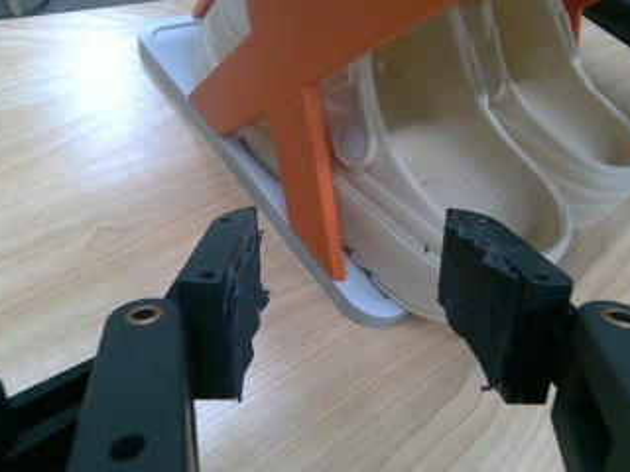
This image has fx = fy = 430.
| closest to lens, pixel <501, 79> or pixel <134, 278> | pixel <134, 278> |
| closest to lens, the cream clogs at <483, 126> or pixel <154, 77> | cream clogs at <483, 126> |
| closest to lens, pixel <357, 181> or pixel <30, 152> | pixel <357, 181> |
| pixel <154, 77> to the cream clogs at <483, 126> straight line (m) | 0.204 |
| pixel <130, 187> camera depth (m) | 0.221 |
